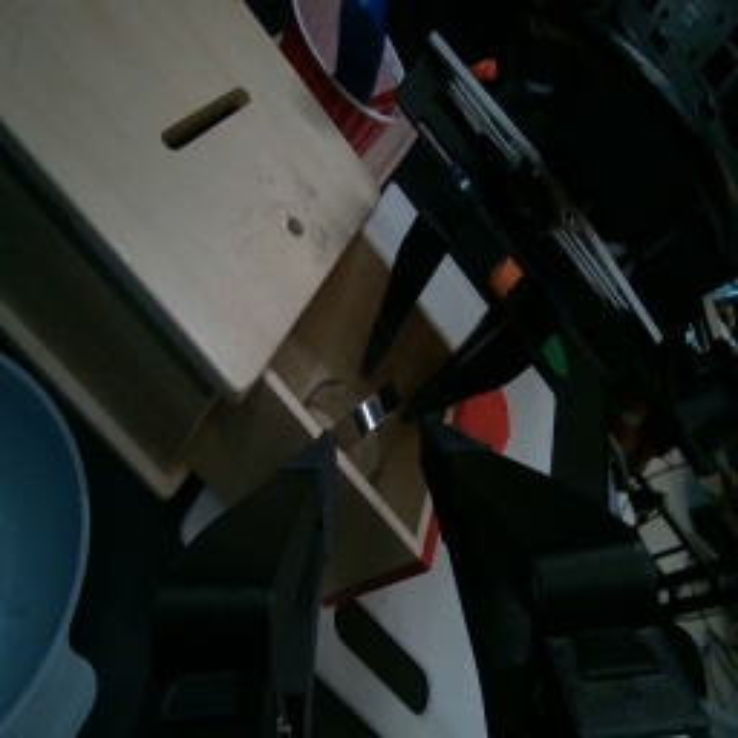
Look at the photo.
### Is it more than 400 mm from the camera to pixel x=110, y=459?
No

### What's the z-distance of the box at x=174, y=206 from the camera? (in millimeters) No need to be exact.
About 171 mm

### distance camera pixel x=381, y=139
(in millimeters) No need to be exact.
About 492 mm

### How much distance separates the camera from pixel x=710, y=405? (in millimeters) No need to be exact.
About 705 mm

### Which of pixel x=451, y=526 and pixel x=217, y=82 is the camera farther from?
Pixel x=217, y=82

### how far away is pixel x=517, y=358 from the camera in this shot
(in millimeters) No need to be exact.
About 243 mm

